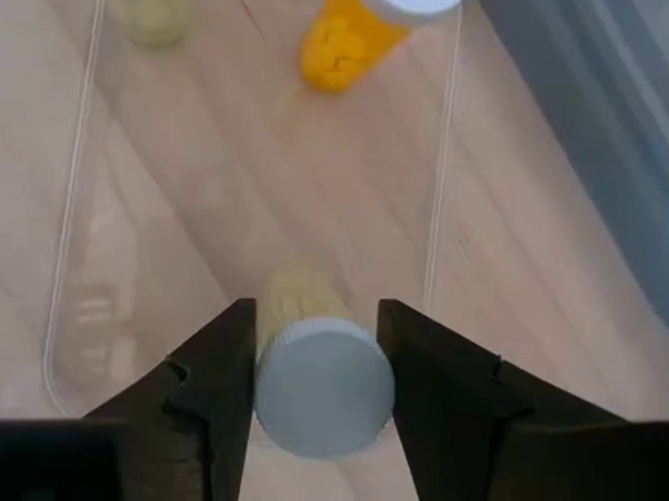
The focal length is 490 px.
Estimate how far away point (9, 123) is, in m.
0.146
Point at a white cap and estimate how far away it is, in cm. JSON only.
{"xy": [326, 375], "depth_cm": 8.7}
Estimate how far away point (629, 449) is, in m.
0.041
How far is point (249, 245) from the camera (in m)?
0.158
